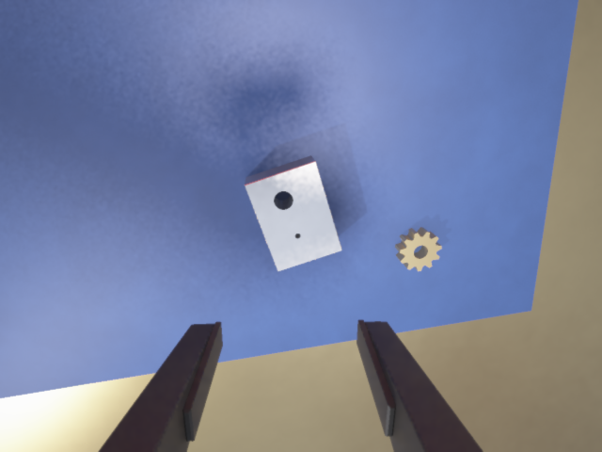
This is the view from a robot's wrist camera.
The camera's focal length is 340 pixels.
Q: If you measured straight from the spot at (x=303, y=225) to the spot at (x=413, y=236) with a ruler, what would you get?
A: 9.4 cm
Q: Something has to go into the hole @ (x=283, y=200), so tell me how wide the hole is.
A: 1.4 cm
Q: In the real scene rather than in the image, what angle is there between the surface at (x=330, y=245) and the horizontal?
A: 0°
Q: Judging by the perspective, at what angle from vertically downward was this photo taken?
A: 21°
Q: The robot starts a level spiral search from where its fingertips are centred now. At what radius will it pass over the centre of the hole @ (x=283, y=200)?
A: 0.5 cm
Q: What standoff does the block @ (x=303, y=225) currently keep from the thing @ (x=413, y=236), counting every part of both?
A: 5.2 cm
